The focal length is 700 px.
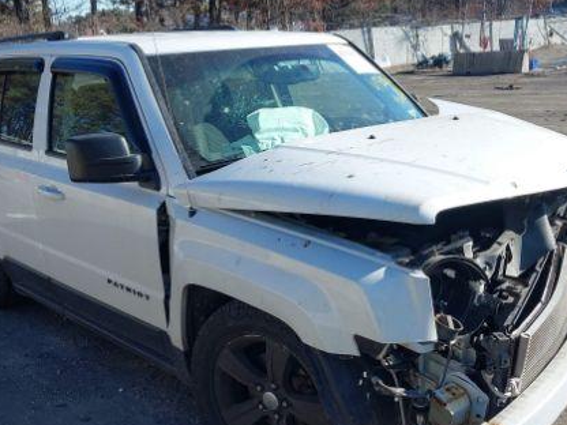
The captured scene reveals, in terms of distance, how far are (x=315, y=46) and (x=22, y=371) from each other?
2.73 m

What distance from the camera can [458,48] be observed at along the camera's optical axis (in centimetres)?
3229

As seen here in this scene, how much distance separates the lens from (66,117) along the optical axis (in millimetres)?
3941

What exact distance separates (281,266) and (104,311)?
5.28ft

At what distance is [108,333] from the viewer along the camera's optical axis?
153 inches

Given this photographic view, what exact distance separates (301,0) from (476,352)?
1502 inches

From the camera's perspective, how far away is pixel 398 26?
108 ft

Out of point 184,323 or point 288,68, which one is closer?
point 184,323

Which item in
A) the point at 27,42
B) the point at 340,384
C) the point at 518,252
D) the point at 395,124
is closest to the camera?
the point at 340,384

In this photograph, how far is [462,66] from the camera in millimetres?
26609

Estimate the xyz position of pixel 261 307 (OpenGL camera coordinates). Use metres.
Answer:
(-0.09, -0.37, -2.72)

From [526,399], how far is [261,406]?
109 centimetres

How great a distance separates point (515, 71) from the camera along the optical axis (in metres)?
25.0

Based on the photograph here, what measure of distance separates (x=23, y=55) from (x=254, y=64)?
1.60 m

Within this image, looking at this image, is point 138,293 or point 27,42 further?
point 27,42

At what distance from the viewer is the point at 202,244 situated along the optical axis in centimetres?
300

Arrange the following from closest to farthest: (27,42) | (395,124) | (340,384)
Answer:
(340,384) → (395,124) → (27,42)

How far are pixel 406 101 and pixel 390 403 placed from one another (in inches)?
90.9

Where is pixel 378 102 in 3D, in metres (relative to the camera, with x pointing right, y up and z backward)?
(0.55, 0.64, -4.15)

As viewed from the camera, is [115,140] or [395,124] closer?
[115,140]

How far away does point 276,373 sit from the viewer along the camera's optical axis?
112 inches

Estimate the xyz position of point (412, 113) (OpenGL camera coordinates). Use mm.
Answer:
(766, 586, -4212)

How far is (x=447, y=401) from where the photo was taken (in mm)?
2437
